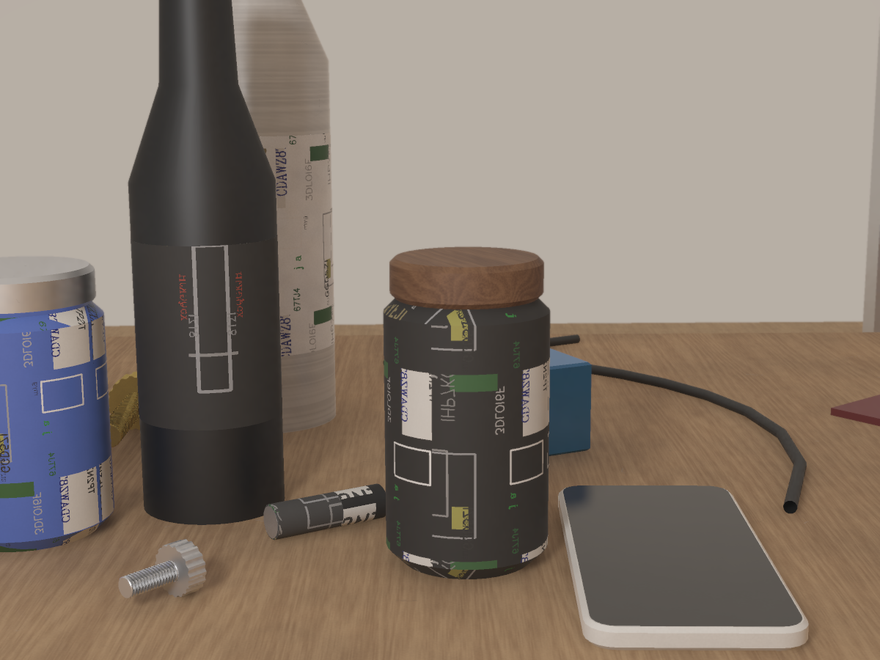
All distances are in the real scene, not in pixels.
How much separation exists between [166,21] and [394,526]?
218 mm

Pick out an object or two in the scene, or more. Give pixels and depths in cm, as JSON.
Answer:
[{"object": "battery", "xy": [324, 511], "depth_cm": 55.0}, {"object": "jar", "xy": [466, 411], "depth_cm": 48.6}]

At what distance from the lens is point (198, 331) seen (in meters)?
0.549

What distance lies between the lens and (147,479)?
57.5 cm

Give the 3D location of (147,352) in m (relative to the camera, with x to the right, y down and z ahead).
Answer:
(-0.119, 0.009, 0.559)

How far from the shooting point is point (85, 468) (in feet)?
1.768

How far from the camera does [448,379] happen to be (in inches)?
19.06

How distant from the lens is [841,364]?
2.790ft

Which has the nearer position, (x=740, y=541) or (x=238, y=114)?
(x=740, y=541)

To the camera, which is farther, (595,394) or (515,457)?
(595,394)

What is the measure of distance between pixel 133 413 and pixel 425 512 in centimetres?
23.3

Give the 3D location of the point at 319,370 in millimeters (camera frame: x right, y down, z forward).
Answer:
(-62, 21, 711)

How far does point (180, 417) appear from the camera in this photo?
0.557 m

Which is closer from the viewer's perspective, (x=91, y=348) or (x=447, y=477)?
(x=447, y=477)

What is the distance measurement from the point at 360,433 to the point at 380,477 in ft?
0.246

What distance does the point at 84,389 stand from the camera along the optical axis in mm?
534

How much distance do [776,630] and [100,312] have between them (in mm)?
284

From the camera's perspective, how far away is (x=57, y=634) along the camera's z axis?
458 mm
